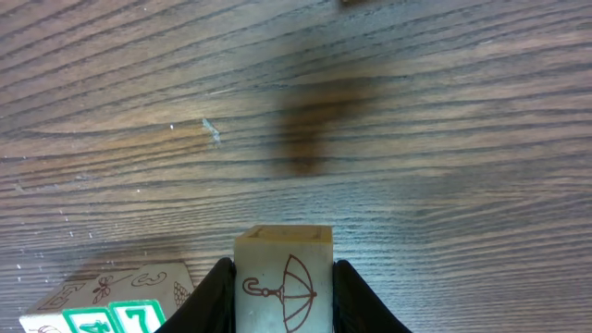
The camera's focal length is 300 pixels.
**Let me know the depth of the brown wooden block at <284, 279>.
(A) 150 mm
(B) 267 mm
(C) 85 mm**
(C) 85 mm

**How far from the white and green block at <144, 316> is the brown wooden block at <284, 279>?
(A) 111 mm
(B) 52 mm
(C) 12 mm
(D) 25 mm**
(A) 111 mm

